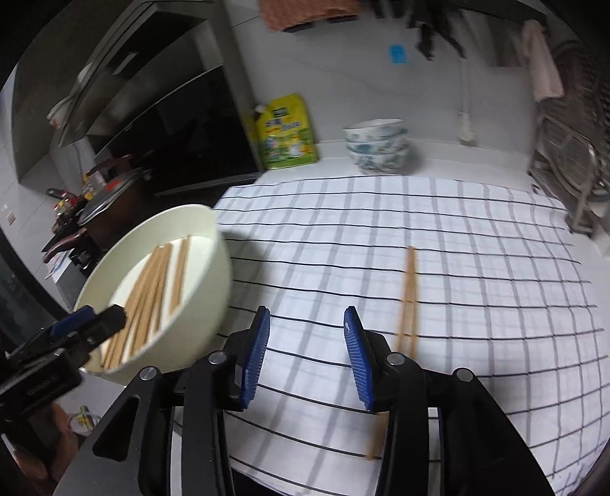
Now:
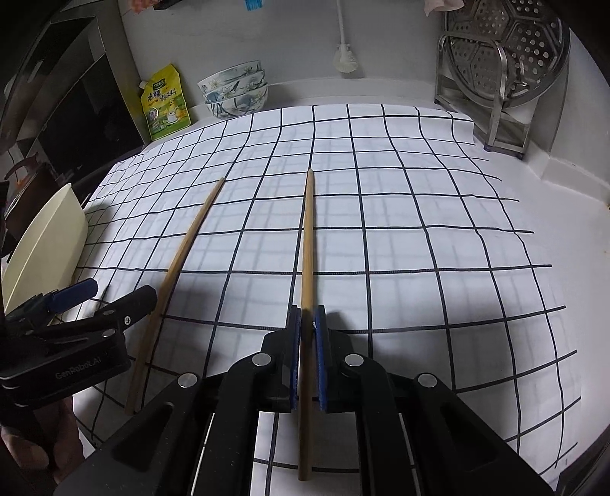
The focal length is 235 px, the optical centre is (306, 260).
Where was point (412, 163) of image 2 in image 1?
[534, 252]
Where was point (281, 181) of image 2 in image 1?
[461, 260]
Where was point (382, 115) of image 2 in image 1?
[509, 200]
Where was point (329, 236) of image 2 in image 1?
[504, 313]
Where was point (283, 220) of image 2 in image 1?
[474, 298]
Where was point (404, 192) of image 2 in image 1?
[534, 279]
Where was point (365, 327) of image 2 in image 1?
[526, 371]
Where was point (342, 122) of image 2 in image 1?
[482, 202]
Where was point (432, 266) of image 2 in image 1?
[551, 333]
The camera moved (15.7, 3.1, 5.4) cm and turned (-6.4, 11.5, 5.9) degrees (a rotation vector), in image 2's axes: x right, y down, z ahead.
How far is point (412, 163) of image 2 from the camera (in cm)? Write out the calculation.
Same point in image 1: (534, 252)
Lens distortion: too large to triangulate
Depth: about 20.8 cm
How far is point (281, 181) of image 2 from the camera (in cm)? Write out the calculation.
Same point in image 1: (461, 260)
Lens distortion: too large to triangulate
Depth: about 21.5 cm
